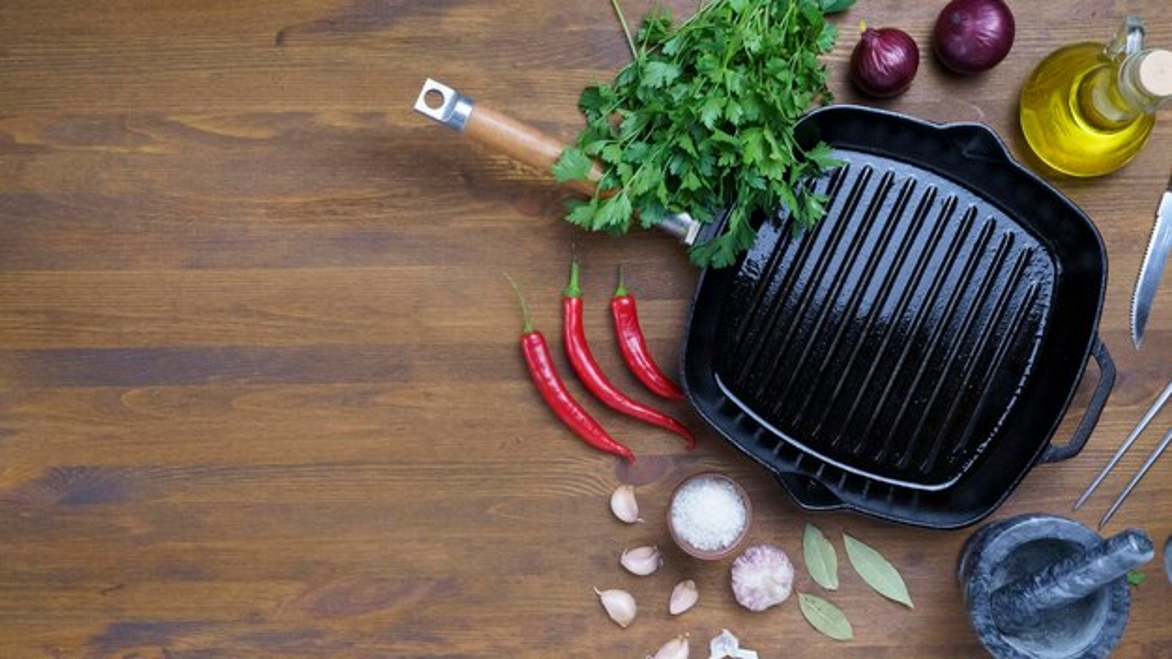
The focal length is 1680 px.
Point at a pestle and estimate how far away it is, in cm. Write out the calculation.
Location: (1068, 579)
Edge pixels: (993, 616), (1150, 540)
Span in the image = √((1150 − 993)² + (616 − 540)²) = 174 px
Physical span ≈ 10.6 cm
Depth = focal length × physical span / span in the image = 1680 × 10.6 / 174 = 102.3 cm
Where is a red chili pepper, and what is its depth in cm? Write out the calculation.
Location: (598, 373)
Edge pixels: (562, 294), (689, 448)
Span in the image = √((689 − 562)² + (448 − 294)²) = 200 px
Physical span ≈ 13.5 cm
Depth = focal length × physical span / span in the image = 1680 × 13.5 / 200 = 113.4 cm
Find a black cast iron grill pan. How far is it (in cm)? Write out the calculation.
Location: (893, 322)
Edge pixels: (422, 109), (1107, 395)
Span in the image = √((1107 − 422)² + (395 − 109)²) = 742 px
Physical span ≈ 50.0 cm
Depth = focal length × physical span / span in the image = 1680 × 50.0 / 742 = 113.2 cm
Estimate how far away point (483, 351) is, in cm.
114.9
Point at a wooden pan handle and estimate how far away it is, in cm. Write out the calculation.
Location: (521, 143)
Edge pixels: (420, 94), (697, 236)
Span in the image = √((697 − 420)² + (236 − 94)²) = 311 px
Physical span ≈ 20.2 cm
Depth = focal length × physical span / span in the image = 1680 × 20.2 / 311 = 109.1 cm
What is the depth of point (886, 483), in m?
1.137
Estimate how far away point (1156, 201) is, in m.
1.133
